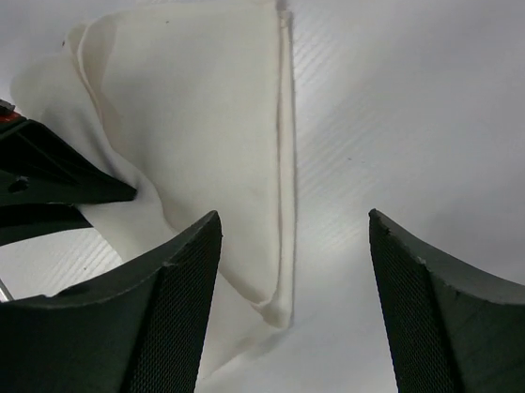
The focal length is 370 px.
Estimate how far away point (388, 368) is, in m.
0.23
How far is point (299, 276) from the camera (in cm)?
24.0
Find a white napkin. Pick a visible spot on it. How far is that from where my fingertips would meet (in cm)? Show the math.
Where the fingertips would meet: pixel (294, 220), depth ≈ 14.9 cm
White napkin: pixel (170, 95), depth ≈ 25.3 cm
Ahead = object depth - fingertip depth = 25.3 - 14.9 = 10.4 cm
Right of the fingertips ≈ -8.7 cm
Down from the fingertips ≈ -7.2 cm
Distance = √(ahead² + right² + down²) = √(10.4² + (-8.7)² + (-7.2)²) = 15.4 cm
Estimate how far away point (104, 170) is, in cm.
27.8
